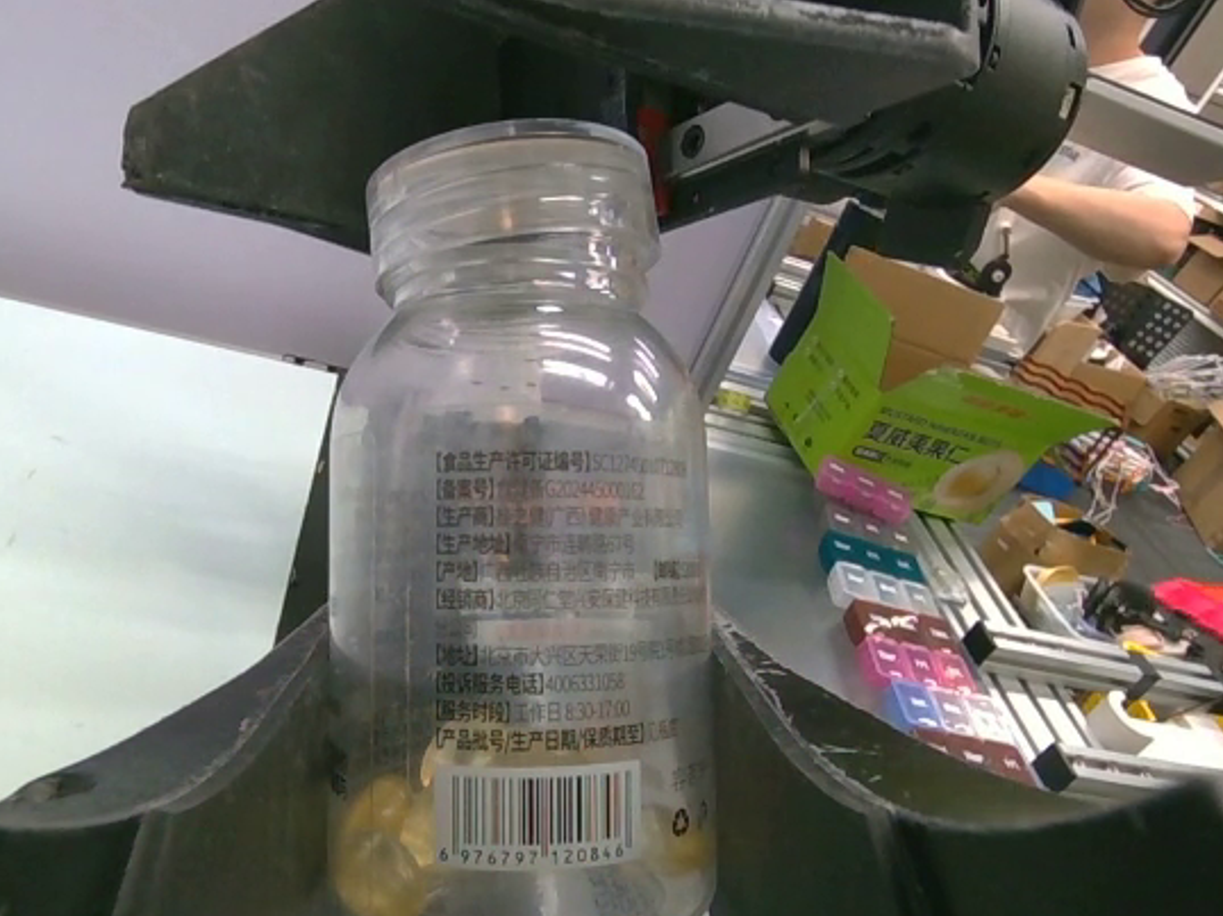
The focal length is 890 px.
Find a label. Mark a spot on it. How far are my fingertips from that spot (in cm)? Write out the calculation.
Where the fingertips would meet: pixel (523, 594), depth ≈ 14.9 cm
Label: pixel (576, 817), depth ≈ 9.8 cm
Ahead = object depth − fingertip depth = 9.8 − 14.9 = -5.1 cm
Right of the fingertips ≈ 0.6 cm
Down from the fingertips ≈ 1.9 cm
Total distance = √(ahead² + right² + down²) = √((-5.1)² + 0.6² + 1.9²) = 5.5 cm
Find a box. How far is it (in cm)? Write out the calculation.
Pixel: (903, 430)
Opposite edges: (800, 343), (1048, 445)
Span in the image = √((1048 − 800)² + (445 − 343)²) = 268 px
Actual span ≈ 25.6 cm
Distance from the camera = focal length × actual span ÷ span in the image = 890 × 25.6 ÷ 268 = 85.0 cm
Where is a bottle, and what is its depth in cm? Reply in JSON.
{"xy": [523, 783], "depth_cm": 9.8}
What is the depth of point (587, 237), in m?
0.111
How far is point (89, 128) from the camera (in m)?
0.693
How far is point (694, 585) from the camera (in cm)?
11.4
